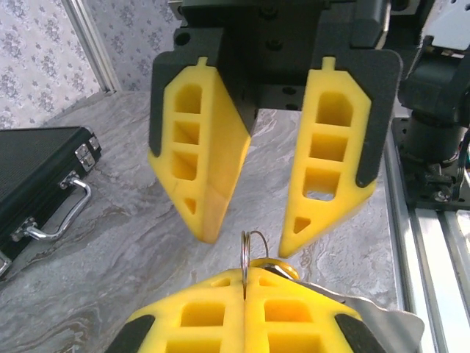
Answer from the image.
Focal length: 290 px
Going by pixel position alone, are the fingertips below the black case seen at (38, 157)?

Yes

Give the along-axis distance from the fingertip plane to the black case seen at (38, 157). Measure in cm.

~31.5 cm

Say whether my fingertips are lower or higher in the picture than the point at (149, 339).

Higher

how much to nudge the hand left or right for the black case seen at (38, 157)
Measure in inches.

Left by 11.7 in

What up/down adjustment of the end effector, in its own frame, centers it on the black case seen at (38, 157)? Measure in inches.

Down by 3.2 in

